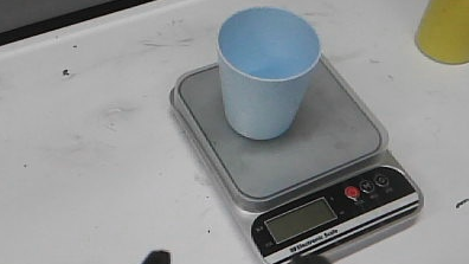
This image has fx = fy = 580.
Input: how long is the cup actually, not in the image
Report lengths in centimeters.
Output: ~9.9cm.
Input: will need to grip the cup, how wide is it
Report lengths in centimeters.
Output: ~6.5cm.
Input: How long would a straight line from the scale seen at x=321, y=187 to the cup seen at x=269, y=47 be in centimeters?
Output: ~11.8cm.
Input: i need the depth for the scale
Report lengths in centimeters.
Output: ~46.0cm.
